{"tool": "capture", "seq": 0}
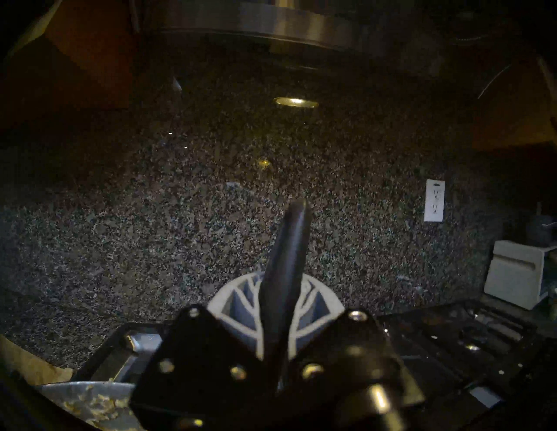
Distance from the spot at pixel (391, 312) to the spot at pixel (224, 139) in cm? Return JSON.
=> {"value_cm": 60.7}
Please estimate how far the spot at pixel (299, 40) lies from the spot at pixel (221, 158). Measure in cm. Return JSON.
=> {"value_cm": 29.7}
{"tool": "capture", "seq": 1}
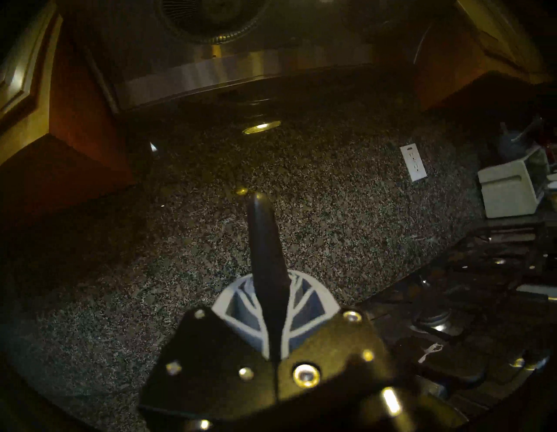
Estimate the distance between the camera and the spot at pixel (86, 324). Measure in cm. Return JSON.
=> {"value_cm": 40.1}
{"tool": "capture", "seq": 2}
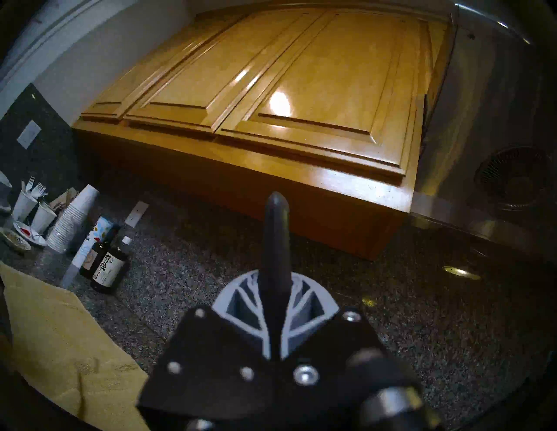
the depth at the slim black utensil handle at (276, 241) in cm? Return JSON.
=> {"value_cm": 10.7}
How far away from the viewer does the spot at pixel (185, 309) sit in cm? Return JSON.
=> {"value_cm": 60.3}
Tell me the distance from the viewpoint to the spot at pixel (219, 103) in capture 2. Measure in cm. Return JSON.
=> {"value_cm": 54.0}
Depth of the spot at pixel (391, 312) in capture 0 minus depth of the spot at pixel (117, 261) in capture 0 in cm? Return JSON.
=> {"value_cm": 12.1}
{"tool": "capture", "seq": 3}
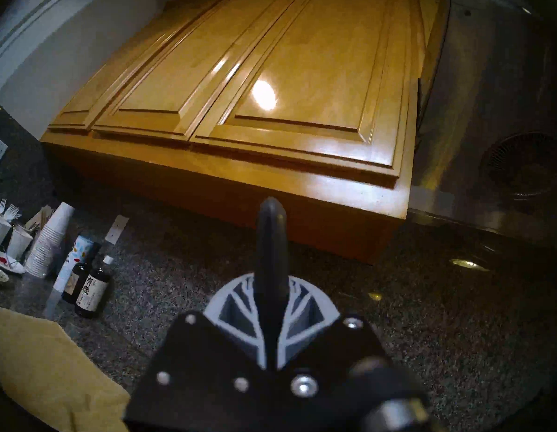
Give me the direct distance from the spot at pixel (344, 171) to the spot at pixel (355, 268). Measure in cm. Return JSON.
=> {"value_cm": 30.4}
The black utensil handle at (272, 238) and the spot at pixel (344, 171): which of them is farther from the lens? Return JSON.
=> {"value": "spot at pixel (344, 171)"}
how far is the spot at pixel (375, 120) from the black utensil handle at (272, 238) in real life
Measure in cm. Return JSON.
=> {"value_cm": 38.2}
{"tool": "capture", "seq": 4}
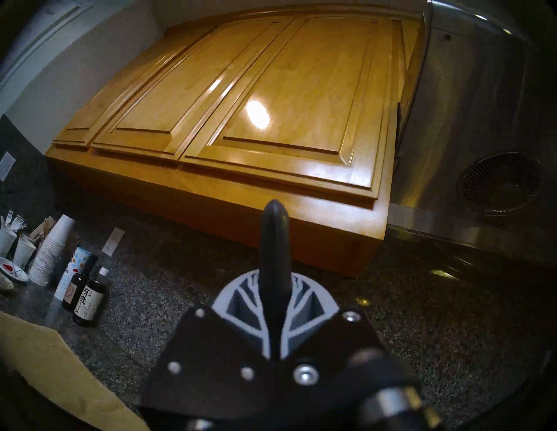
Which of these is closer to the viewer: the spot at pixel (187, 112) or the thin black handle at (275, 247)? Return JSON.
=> {"value": "thin black handle at (275, 247)"}
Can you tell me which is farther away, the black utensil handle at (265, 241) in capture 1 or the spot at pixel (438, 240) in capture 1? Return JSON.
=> {"value": "spot at pixel (438, 240) in capture 1"}
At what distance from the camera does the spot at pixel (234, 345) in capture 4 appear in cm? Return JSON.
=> {"value_cm": 6.3}
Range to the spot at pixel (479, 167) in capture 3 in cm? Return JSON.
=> {"value_cm": 42.2}
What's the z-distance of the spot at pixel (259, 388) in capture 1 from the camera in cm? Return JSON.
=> {"value_cm": 4.9}
